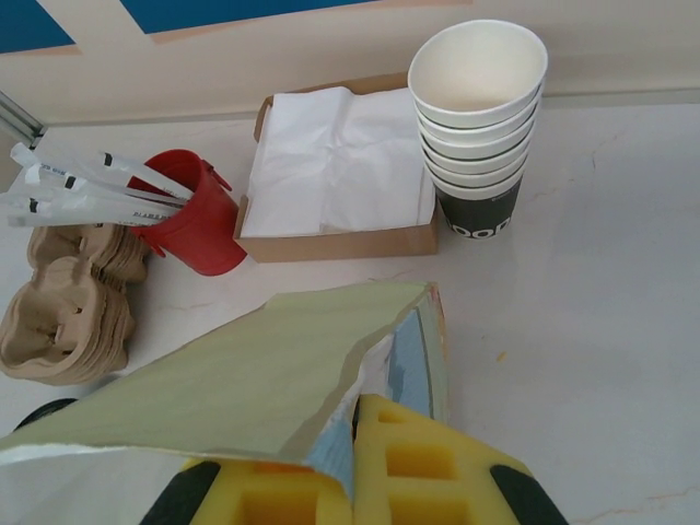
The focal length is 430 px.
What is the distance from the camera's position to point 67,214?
33.9 cm

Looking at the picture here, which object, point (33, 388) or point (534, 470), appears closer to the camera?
point (534, 470)

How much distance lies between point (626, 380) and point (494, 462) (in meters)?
0.349

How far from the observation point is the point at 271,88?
0.593 metres

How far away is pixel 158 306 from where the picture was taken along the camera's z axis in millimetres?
508

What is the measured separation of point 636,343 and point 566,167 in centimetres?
18.9

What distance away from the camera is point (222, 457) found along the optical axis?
0.063 m

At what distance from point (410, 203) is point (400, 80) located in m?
0.179

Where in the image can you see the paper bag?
[240,406]

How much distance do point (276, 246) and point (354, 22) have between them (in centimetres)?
26.6

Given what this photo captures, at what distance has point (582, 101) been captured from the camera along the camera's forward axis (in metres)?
0.477

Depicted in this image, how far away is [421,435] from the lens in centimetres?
7.3

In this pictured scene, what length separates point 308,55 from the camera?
530 mm

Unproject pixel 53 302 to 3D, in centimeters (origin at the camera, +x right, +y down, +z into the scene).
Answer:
(-31.5, 4.3, 45.5)

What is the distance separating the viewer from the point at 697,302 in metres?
0.353

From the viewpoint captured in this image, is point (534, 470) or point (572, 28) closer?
point (534, 470)

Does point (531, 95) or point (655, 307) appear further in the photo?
point (655, 307)

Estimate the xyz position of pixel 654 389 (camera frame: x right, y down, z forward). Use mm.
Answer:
(241, 100, 334)
